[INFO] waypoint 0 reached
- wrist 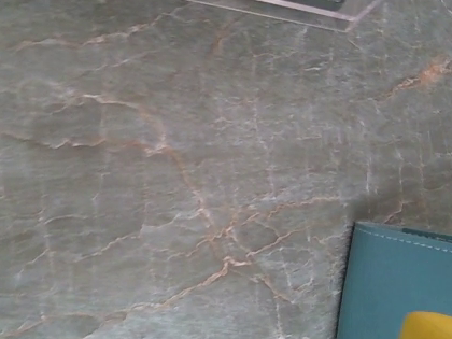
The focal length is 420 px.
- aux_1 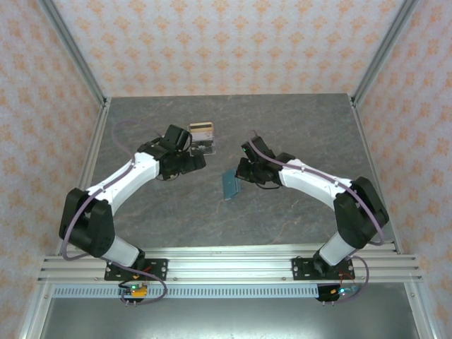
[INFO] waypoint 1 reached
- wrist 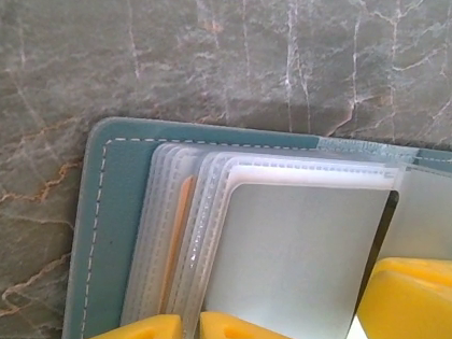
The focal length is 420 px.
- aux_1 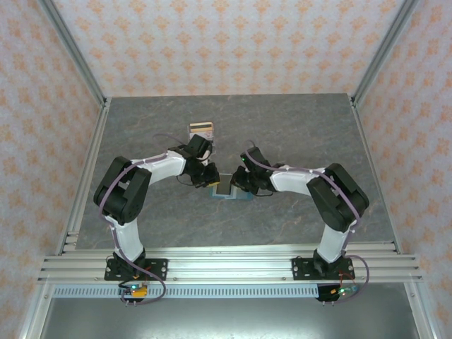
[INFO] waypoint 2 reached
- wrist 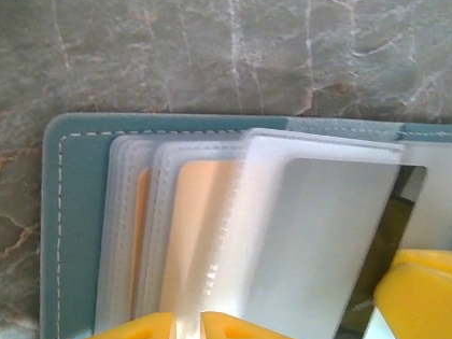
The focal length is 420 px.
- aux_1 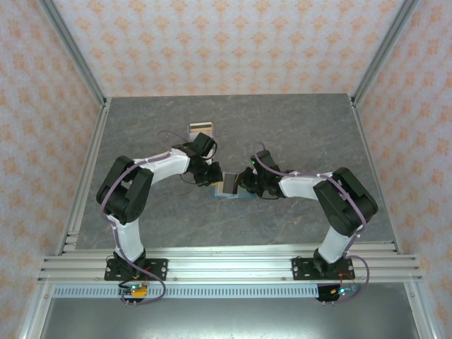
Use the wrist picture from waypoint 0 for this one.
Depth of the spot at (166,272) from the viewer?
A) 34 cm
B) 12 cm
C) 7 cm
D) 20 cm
D) 20 cm
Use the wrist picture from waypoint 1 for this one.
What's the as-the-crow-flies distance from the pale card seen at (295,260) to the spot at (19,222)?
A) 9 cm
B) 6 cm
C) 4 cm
B) 6 cm
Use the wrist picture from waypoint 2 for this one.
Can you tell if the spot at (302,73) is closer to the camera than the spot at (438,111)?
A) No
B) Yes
B) Yes
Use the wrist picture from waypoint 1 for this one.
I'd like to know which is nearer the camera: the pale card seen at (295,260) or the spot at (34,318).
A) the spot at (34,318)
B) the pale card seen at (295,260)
A) the spot at (34,318)
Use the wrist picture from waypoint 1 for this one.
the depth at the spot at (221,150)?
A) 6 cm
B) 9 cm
B) 9 cm
